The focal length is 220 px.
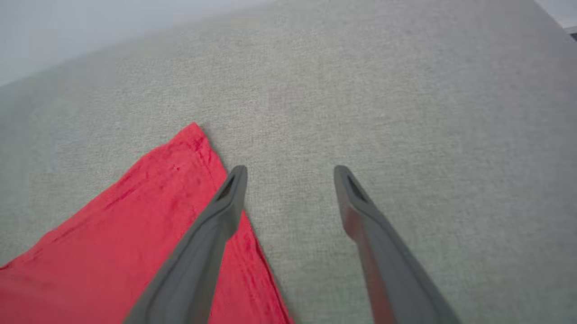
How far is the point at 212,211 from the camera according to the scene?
3.12 inches

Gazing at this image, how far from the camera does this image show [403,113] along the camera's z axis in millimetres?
178

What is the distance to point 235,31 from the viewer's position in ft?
0.924

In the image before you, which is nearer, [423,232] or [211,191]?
[423,232]

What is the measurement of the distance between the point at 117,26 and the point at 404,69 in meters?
0.561

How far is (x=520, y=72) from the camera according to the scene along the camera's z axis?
179 mm

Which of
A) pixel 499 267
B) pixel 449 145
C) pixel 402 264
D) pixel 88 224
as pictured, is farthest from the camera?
pixel 88 224

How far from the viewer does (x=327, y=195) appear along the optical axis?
0.531 feet

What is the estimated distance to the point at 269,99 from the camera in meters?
0.210

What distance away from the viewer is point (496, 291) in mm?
123

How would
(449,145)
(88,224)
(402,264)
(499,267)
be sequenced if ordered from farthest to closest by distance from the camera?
(88,224)
(449,145)
(499,267)
(402,264)

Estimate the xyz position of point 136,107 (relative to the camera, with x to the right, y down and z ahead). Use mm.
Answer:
(-170, -58, 245)

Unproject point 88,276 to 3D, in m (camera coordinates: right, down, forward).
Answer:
(-0.160, 0.094, 0.168)

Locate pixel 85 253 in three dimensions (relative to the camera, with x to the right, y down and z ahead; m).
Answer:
(-0.170, 0.079, 0.178)

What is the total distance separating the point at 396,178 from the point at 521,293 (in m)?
0.096

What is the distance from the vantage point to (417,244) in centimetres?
14.0

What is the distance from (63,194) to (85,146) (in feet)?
0.179

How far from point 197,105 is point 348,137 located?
15.4 cm

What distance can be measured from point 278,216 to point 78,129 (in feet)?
0.881

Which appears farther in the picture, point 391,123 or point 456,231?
point 391,123

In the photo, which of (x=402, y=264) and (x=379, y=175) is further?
(x=379, y=175)

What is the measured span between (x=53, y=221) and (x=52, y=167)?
0.233 ft

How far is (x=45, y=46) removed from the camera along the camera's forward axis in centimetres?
50.3
